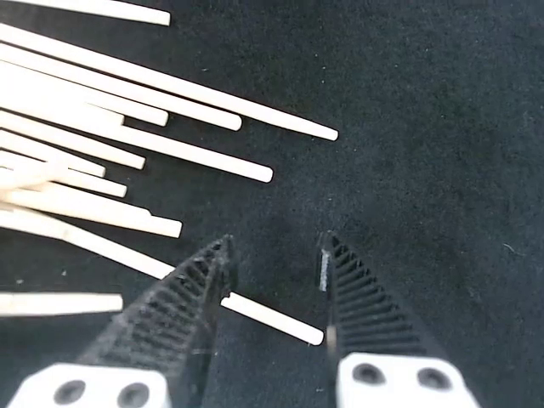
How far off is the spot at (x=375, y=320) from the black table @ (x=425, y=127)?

Looks like 4.1 inches.

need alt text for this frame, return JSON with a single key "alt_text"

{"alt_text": "Two dark ribbed gripper fingers over a black surface with pale wooden sticks scattered mostly on the left"}

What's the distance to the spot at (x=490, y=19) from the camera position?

6.9 inches or so.

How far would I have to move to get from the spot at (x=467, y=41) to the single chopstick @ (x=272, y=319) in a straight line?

Best guess: 5.8 inches.

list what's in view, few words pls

pale wooden sticks, dark surface, gripper fingers

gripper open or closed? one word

Open

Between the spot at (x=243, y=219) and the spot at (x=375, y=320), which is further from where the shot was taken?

The spot at (x=243, y=219) is deeper.

